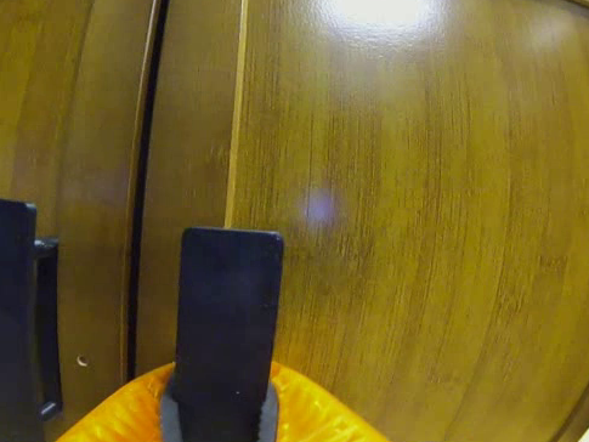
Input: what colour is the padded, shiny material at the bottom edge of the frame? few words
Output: bright orange
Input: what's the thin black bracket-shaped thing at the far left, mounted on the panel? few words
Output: a door handle
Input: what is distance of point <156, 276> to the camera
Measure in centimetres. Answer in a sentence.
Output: It's roughly 13.8 cm from the lens.
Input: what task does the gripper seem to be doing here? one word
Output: opening
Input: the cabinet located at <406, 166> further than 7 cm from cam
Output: yep
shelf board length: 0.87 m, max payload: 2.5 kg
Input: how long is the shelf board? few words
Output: 0.87 m
